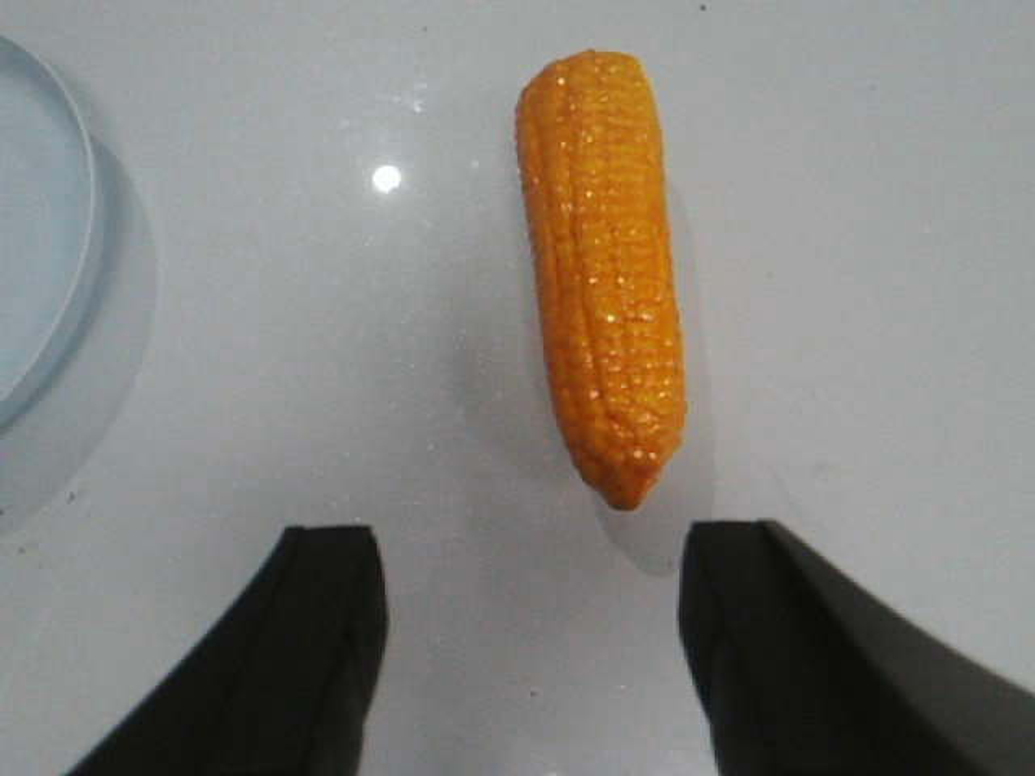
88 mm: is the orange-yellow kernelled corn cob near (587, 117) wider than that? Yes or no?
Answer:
No
